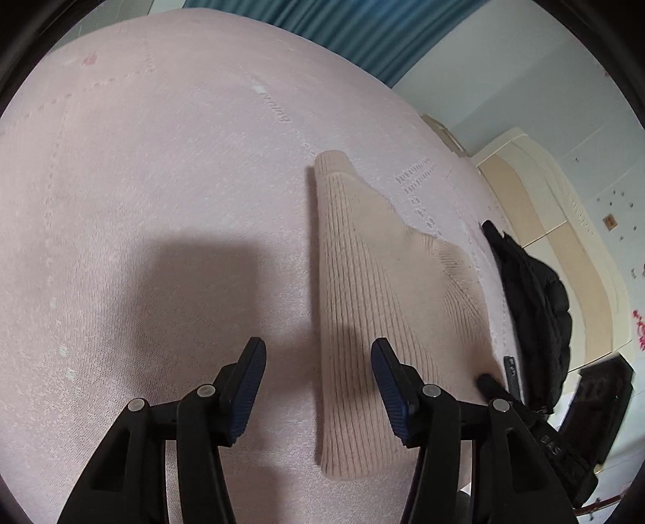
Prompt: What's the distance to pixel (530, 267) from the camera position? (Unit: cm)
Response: 54.5 centimeters

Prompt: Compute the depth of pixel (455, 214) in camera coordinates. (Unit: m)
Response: 0.573 meters

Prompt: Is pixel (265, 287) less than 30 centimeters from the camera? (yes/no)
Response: yes

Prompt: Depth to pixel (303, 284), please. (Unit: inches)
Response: 8.2 inches

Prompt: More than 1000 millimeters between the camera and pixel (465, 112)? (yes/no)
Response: yes

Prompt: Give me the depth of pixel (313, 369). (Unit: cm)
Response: 17.9 centimeters

